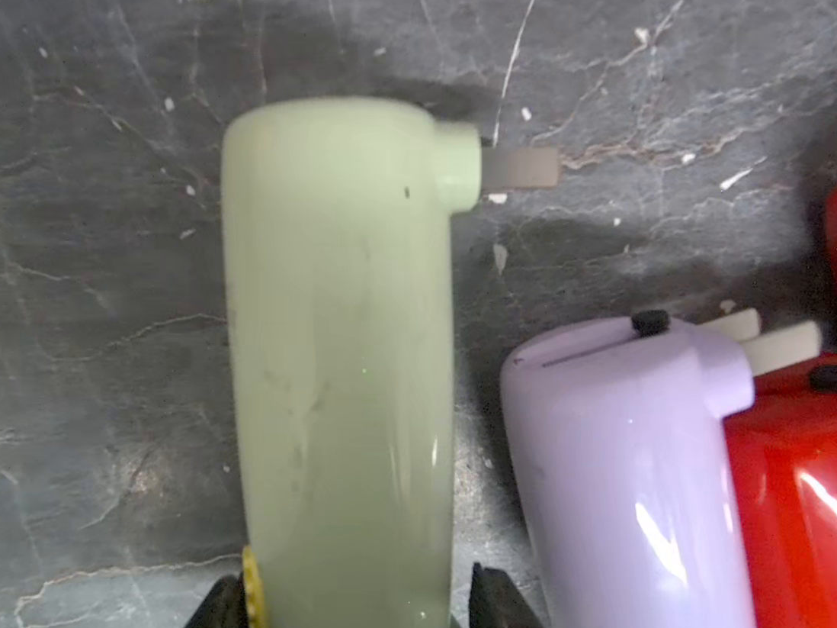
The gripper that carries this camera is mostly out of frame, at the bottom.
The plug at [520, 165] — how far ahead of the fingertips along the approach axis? 4.1 cm
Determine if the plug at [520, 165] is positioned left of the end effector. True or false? False
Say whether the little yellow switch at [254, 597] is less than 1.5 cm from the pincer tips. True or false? False
